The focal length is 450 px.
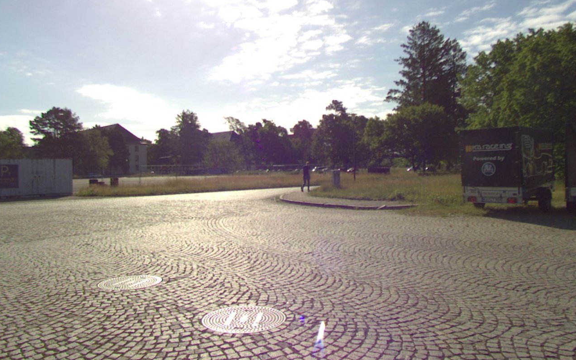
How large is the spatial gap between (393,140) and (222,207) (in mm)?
61730

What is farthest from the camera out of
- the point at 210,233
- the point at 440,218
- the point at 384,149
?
the point at 384,149

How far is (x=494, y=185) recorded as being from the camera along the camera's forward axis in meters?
12.7

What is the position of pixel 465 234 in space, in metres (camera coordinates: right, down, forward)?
(3.31, 0.98, 8.66)

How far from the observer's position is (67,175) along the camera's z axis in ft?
101

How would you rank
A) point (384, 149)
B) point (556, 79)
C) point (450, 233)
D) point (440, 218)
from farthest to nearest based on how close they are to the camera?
point (384, 149)
point (556, 79)
point (440, 218)
point (450, 233)

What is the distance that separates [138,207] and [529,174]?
13157 millimetres

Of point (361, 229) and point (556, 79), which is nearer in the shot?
point (361, 229)

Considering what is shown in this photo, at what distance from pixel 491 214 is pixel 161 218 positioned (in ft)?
29.3

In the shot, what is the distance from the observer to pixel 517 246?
7.49m

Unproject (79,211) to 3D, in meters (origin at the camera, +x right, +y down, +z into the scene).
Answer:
(-7.54, 1.11, 15.81)

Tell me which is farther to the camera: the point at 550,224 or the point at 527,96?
the point at 527,96

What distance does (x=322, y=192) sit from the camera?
21.2 m

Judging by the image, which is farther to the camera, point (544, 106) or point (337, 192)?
point (544, 106)

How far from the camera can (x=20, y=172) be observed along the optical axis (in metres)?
28.6

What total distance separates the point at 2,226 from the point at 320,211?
8.93m

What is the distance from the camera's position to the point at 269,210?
15248 mm

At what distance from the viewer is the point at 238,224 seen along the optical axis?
11227 millimetres

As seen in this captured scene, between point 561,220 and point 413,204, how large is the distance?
16.7ft

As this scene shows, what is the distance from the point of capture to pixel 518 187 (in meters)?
12.3

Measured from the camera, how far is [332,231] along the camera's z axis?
946cm

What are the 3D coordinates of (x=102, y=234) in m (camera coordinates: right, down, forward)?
(-4.07, 1.17, 9.69)

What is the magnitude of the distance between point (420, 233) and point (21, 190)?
2811 cm
